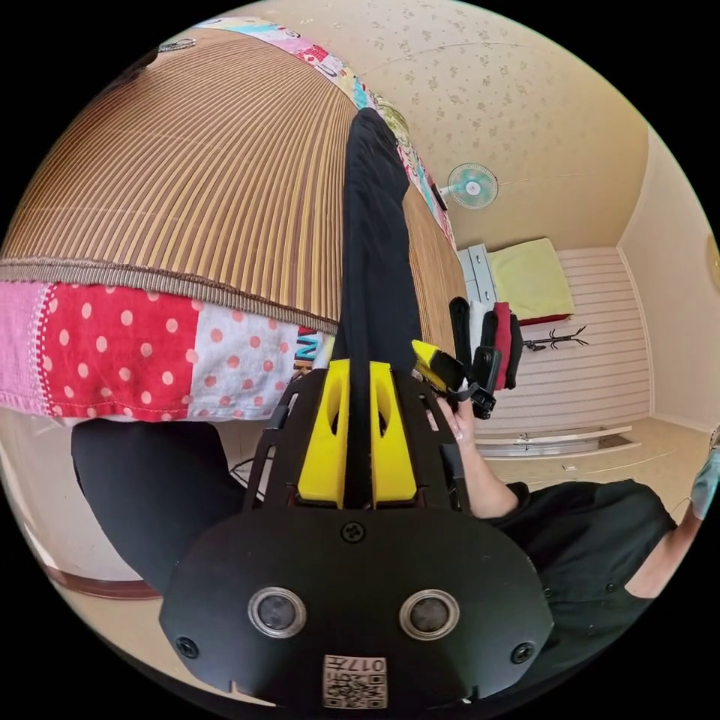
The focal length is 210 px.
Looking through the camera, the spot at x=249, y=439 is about 0.799 meters away.
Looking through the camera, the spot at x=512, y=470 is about 1.412 meters away.
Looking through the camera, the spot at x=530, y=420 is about 2.141 meters away.
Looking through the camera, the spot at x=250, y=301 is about 0.156 meters away.
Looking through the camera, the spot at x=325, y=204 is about 0.248 meters away.
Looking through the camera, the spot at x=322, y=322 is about 0.225 meters away.
